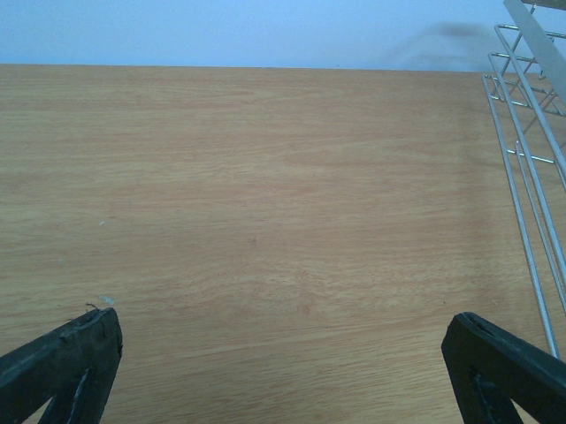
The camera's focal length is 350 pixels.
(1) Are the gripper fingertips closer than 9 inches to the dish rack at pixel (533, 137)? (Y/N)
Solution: N.
